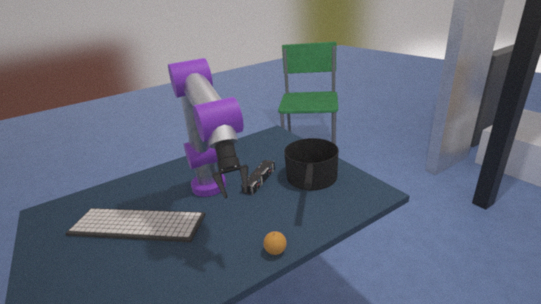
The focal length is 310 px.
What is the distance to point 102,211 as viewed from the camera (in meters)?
1.102

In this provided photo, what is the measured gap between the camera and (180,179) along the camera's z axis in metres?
1.280

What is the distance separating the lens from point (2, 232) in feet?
6.730

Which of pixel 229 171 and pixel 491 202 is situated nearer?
pixel 229 171

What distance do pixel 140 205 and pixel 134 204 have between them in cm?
2.6

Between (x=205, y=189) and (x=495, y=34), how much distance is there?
201.4 cm

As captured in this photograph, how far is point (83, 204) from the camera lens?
1.182 metres

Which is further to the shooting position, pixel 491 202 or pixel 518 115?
pixel 491 202

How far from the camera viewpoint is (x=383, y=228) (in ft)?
5.868

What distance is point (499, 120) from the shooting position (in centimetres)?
163.0

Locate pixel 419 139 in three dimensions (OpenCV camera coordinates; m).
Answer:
(1.280, -0.111, 2.696)

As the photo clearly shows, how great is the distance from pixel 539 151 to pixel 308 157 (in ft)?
5.336

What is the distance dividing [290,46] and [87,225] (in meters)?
1.929

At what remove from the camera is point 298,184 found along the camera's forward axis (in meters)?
1.141

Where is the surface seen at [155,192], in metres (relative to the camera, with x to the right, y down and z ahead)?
(-0.442, 0.157, 1.209)

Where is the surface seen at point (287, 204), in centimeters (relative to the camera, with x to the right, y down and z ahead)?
(5.9, 18.0, 107.4)

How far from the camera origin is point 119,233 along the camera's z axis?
993 mm

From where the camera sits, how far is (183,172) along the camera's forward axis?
132.9cm

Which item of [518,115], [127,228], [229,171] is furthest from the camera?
[518,115]

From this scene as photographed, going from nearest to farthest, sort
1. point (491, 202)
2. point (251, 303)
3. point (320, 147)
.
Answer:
point (320, 147) → point (251, 303) → point (491, 202)

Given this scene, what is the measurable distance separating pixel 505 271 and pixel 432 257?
30.7 centimetres

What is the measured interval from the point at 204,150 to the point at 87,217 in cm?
45.9
